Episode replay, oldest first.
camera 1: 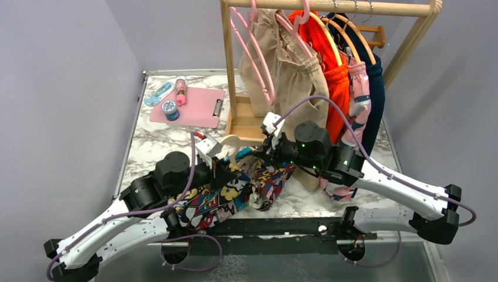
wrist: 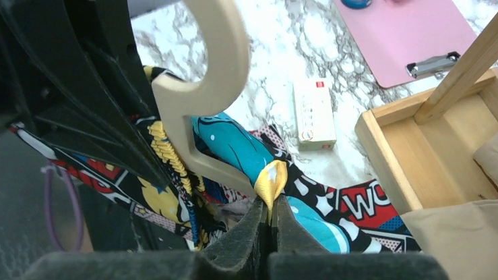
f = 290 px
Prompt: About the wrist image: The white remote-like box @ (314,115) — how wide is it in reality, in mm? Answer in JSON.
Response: {"value_mm": 55}

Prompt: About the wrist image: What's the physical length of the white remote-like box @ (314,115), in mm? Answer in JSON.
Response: {"value_mm": 114}

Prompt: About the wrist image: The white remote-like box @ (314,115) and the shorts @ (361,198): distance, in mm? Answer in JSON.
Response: {"value_mm": 145}

